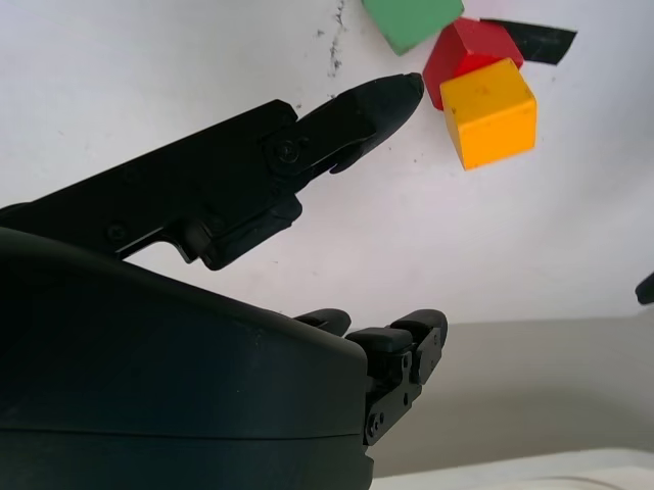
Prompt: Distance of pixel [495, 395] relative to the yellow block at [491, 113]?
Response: about 952 mm

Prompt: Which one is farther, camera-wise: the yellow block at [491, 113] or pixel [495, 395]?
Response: pixel [495, 395]

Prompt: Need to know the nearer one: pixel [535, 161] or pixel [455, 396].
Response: pixel [535, 161]

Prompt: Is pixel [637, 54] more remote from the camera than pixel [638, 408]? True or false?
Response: false

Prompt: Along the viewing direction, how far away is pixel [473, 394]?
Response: about 1010 mm

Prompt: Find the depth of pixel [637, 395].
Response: about 1065 mm

